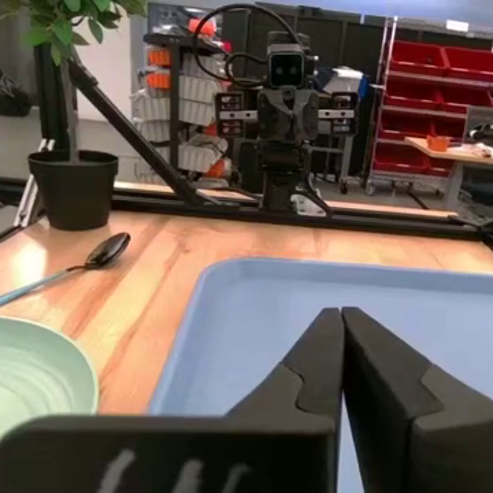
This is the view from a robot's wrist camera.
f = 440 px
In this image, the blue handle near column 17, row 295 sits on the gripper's left.
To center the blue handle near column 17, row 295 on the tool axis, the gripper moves 29.2 centimeters left and 14.4 centimeters down.
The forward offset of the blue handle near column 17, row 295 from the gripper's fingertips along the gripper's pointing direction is 30.3 centimeters.
